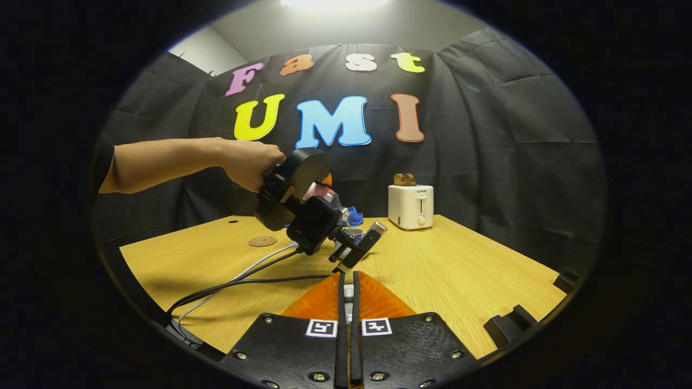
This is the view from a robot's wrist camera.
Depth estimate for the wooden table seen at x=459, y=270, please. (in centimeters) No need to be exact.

25 centimeters

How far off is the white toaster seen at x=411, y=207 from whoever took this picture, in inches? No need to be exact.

21 inches

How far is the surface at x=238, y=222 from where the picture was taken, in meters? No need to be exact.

0.71 meters

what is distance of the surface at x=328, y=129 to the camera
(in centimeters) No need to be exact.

75 centimeters

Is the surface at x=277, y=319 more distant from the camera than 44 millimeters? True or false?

True

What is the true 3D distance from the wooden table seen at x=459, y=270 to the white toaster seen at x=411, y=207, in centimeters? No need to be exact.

31 centimeters

